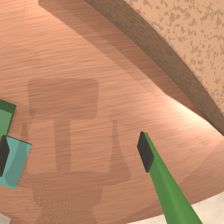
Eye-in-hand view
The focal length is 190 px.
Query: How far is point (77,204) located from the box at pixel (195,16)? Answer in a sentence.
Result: The vector from point (77,204) to the box at pixel (195,16) has a length of 10.3 inches.
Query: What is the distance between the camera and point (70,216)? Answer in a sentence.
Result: The estimated depth of point (70,216) from the camera is 10.4 inches.
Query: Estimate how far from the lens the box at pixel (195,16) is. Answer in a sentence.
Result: Measured from the camera, the box at pixel (195,16) is 3.3 inches away.
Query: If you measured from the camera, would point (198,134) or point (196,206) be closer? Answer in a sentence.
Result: Of point (198,134) and point (196,206), the camera is closer to point (198,134).
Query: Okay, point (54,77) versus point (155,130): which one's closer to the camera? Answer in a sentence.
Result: When point (54,77) and point (155,130) are compared by distance to the camera, the closer is point (54,77).
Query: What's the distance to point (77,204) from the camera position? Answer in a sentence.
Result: In this image, the depth of point (77,204) is roughly 9.9 inches.
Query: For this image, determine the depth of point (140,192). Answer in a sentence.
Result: From the viewpoint of this photo, point (140,192) is 10.5 inches away.
